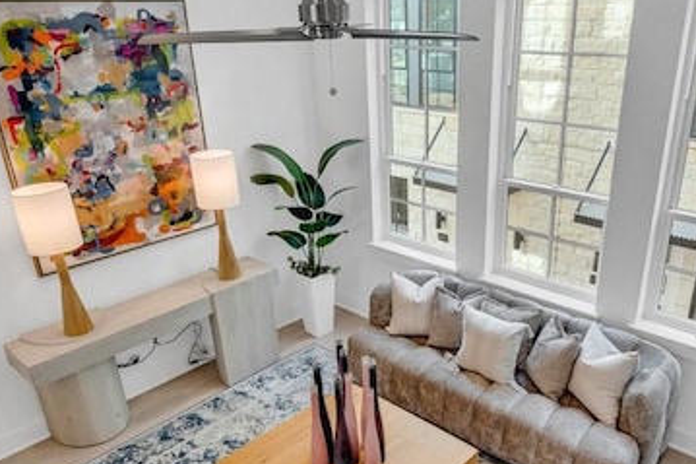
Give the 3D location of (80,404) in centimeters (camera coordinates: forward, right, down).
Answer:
(355, -151, 99)

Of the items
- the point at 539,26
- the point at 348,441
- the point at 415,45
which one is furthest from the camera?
the point at 415,45

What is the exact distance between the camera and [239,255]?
4.53 metres

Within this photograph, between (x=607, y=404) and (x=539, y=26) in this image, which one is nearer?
(x=607, y=404)

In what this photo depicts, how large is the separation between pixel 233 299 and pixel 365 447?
175 centimetres

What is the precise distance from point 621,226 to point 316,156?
8.03 feet

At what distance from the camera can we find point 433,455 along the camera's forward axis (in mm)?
2775

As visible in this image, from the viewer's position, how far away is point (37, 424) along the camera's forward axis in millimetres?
3741

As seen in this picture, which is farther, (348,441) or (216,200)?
(216,200)

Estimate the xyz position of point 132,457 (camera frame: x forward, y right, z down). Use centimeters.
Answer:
(352, -122, 130)

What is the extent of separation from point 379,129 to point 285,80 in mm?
743

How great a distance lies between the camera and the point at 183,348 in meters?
4.31

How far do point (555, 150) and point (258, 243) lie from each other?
2.27 metres

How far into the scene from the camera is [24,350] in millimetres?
3434

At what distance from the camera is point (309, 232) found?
444 centimetres

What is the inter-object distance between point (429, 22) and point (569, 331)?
212 centimetres

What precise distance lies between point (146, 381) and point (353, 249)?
1.79m

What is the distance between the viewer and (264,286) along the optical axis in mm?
4220

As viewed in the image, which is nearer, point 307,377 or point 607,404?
point 607,404

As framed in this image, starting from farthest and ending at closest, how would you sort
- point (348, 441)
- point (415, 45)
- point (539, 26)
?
point (415, 45) → point (539, 26) → point (348, 441)

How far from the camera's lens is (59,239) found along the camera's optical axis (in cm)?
330

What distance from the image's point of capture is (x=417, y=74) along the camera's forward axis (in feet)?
13.5

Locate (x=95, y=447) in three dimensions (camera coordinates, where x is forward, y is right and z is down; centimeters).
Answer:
(365, -147, 128)
